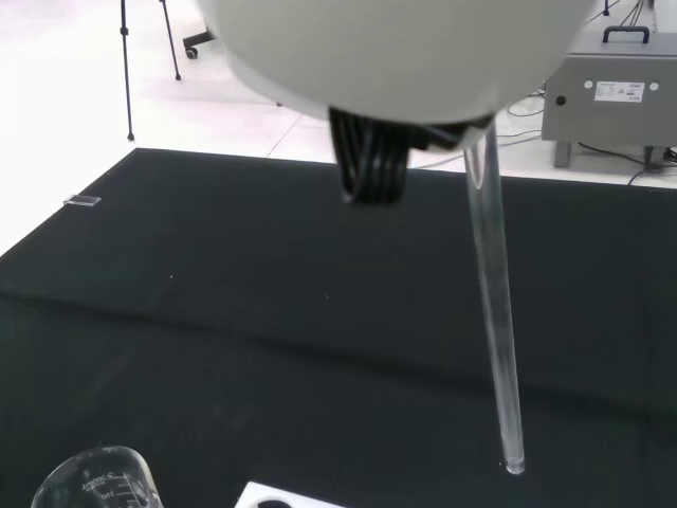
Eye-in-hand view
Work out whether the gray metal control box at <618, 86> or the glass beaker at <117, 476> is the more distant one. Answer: the gray metal control box
